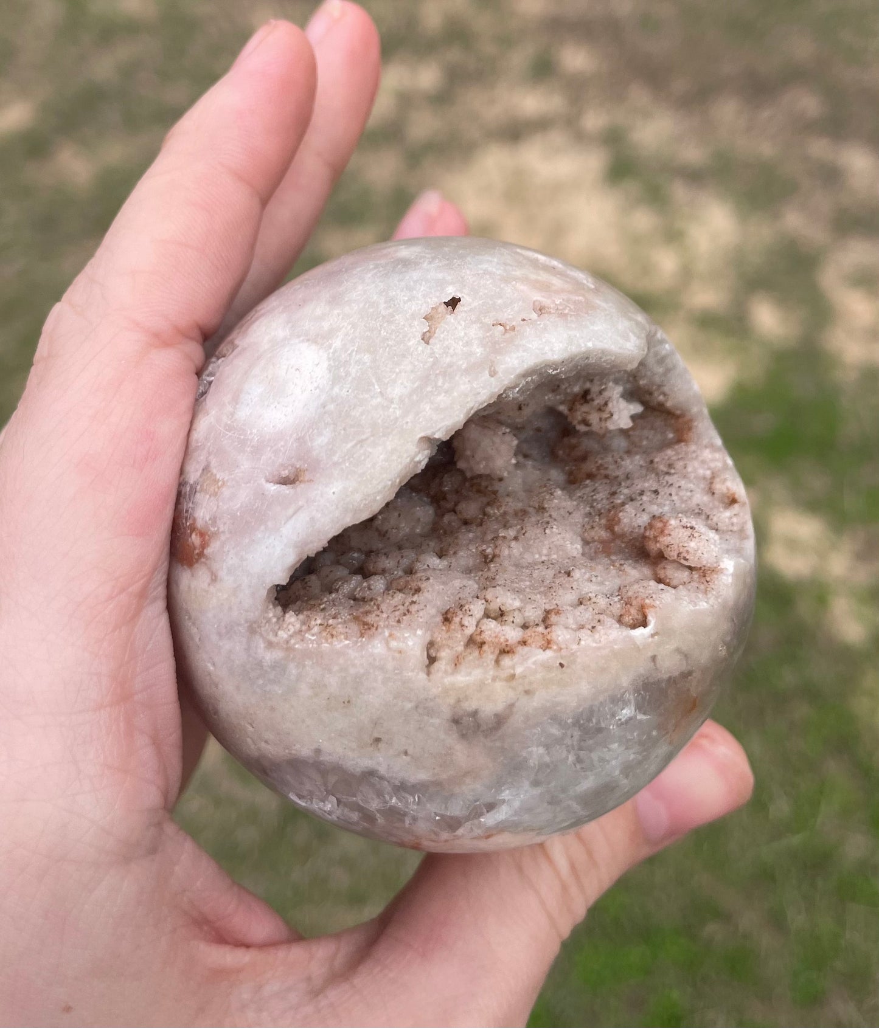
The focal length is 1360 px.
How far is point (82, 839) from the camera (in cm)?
17.5
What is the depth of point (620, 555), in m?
0.185
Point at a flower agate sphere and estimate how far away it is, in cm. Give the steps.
Position in the image: (454, 547)
Edge pixels: (397, 242), (512, 843)
Apparent size = √((512 - 397)² + (843 - 242)²) = 612 px
Real size ≈ 8.0 cm
Depth = focal length × real size / apparent size = 1360 × 8.0 / 612 = 17.8 cm
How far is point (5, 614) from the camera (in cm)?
17.8
